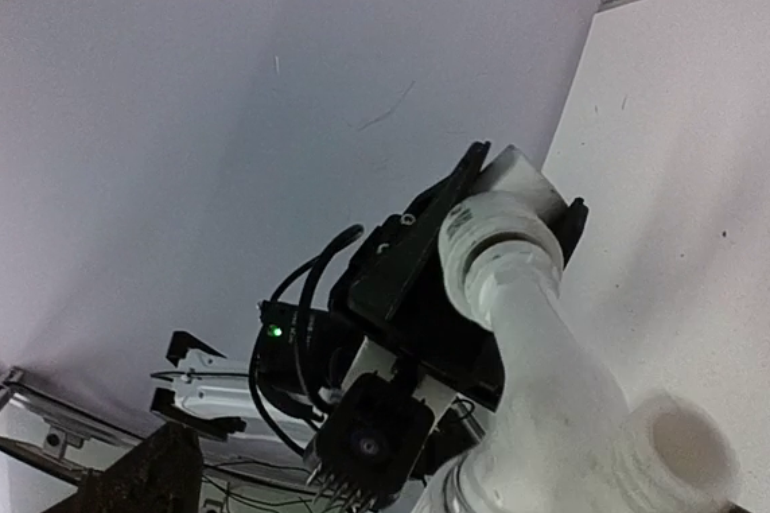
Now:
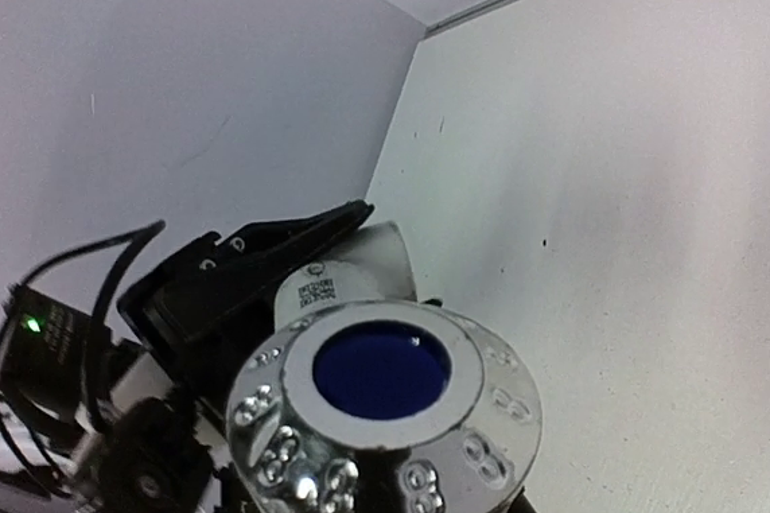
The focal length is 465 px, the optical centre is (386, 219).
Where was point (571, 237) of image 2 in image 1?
[750, 232]
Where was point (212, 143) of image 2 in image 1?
[397, 107]
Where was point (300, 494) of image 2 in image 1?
moved
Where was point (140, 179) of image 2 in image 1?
[326, 140]
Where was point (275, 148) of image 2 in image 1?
[458, 114]
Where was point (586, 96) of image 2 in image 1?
[769, 92]
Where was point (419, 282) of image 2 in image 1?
[597, 256]
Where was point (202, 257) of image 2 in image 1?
moved
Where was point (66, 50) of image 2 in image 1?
[247, 14]
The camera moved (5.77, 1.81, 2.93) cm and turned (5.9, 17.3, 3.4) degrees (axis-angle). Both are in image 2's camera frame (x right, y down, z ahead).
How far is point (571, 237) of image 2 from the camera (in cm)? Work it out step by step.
Match in image 1: (750, 232)
Lens distortion: too large to triangulate
Estimated depth ≈ 39.4 cm
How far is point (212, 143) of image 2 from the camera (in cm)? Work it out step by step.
Match in image 1: (397, 107)
Lens distortion: too large to triangulate
Estimated depth ≈ 64.8 cm
